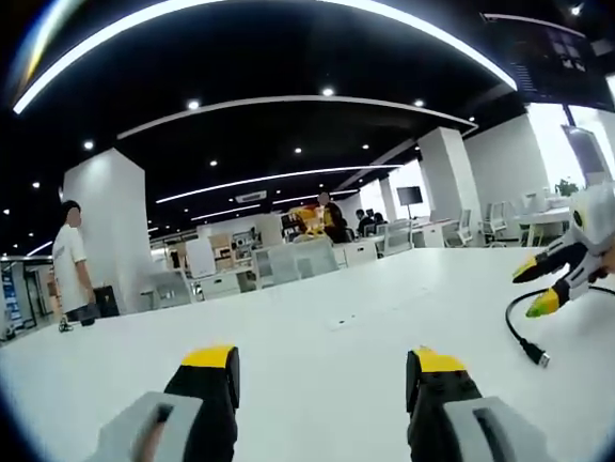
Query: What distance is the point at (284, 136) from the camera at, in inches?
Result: 147.9
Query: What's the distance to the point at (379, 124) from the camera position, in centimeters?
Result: 376.6
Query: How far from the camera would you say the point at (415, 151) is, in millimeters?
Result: 4981
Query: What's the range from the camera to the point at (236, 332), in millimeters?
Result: 483
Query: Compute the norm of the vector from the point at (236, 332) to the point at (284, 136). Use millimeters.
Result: 3803
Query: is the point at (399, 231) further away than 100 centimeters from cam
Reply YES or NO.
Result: YES
